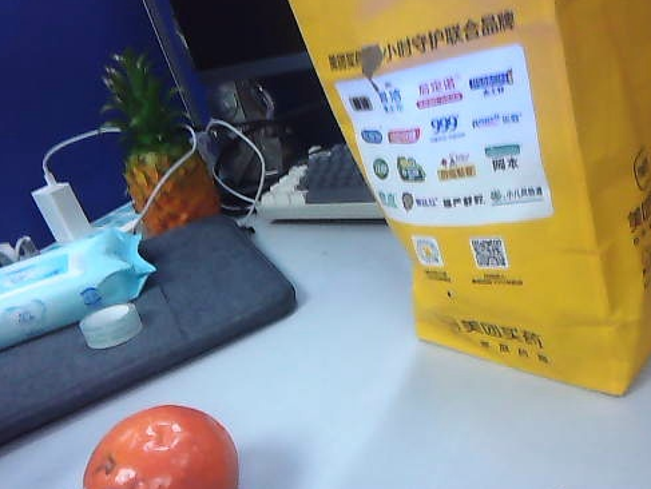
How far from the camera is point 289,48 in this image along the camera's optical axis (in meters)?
0.644

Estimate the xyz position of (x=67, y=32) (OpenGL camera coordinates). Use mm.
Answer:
(-337, 277, -842)

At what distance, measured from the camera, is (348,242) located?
2.101ft

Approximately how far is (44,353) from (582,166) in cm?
46.8

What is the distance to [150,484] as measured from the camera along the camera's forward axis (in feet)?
0.950

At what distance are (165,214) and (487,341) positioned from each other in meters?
0.491

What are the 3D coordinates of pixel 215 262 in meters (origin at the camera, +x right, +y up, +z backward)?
(-0.111, -0.019, -0.627)

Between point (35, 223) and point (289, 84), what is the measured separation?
1.229 feet

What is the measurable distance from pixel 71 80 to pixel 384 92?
65.4cm

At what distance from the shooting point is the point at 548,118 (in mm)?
275

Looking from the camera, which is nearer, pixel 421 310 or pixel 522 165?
pixel 522 165

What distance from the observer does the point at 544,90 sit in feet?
0.885

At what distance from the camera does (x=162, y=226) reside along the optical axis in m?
0.767

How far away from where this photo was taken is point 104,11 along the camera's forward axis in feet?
2.889

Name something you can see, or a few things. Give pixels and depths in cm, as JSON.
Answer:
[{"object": "creased yellow paper bag", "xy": [523, 151], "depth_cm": 29.0}]

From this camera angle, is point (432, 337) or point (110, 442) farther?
point (432, 337)

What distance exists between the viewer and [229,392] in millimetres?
451
